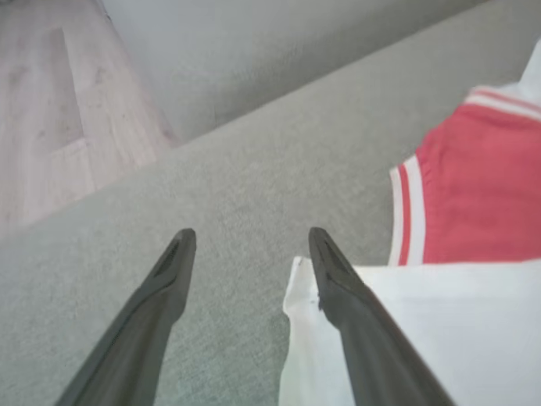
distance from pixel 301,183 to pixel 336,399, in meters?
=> 0.112 m
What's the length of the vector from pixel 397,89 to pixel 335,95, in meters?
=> 0.045 m
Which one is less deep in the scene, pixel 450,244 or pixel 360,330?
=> pixel 360,330
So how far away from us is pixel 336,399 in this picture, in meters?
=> 0.106 m
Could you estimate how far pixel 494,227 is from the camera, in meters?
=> 0.125 m
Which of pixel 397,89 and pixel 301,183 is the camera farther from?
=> pixel 397,89
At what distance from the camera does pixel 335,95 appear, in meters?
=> 0.230 m
